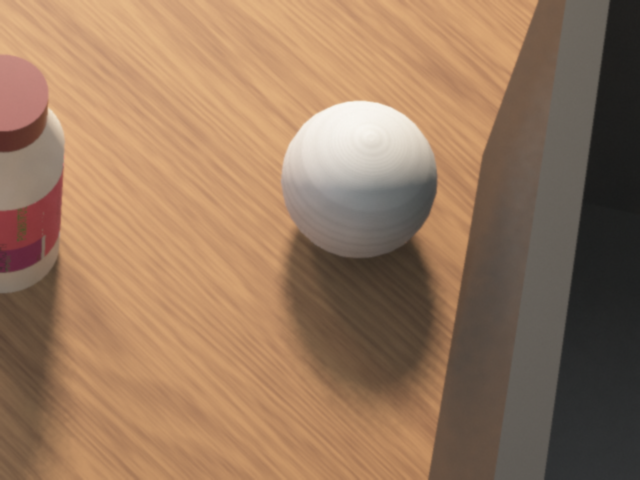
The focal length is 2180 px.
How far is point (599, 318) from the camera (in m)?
0.81
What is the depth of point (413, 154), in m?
0.77
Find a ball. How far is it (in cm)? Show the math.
Location: (359, 179)
Edge pixels: (304, 124), (414, 234)
Size in the image = sqrt((414 - 304)^2 + (234 - 124)^2) = 156 px
Actual size ≈ 5.6 cm
Distance = focal length * actual size / size in the image = 2180 * 5.6 / 156 = 78.3 cm
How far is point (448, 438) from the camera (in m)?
0.73
